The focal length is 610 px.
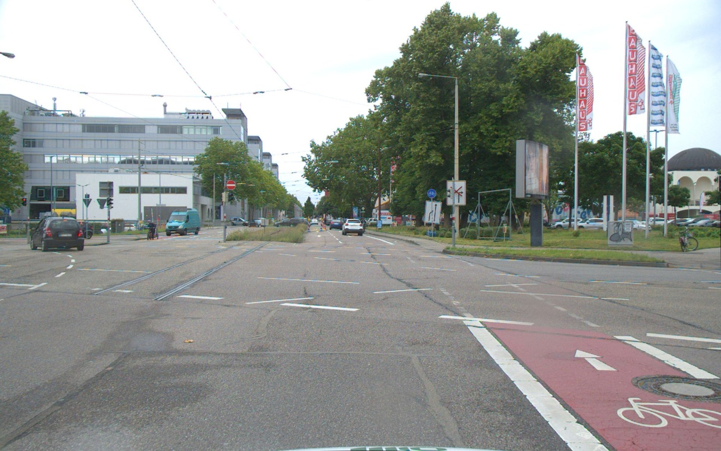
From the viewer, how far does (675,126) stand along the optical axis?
1614 inches

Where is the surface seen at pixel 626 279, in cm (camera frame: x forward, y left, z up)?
(1577, -677, -143)

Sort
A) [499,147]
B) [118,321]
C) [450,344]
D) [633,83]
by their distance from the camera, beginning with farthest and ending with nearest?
[499,147], [633,83], [118,321], [450,344]

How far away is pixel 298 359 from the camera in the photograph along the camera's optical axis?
681 cm

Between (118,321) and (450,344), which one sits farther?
(118,321)

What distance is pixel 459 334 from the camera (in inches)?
324

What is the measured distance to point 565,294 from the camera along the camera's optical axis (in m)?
12.7

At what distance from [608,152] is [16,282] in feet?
156

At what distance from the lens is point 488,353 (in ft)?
23.2

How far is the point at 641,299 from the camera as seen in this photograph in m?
11.9

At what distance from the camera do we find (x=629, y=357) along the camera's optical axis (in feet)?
22.7

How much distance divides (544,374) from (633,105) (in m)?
31.8

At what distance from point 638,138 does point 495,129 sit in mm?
12259

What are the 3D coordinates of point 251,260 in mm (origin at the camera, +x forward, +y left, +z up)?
(23123, 4392, -1393)

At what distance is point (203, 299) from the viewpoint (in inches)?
460

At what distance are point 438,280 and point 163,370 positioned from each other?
10.2m

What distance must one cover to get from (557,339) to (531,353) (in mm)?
875

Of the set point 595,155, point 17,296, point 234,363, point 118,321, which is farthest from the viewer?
point 595,155

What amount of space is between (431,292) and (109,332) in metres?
6.81

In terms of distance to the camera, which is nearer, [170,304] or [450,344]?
[450,344]

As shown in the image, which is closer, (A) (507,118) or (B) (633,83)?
(B) (633,83)

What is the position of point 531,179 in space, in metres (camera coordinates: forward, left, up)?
(31.73, -8.66, 2.14)

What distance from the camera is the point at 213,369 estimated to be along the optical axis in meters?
6.25
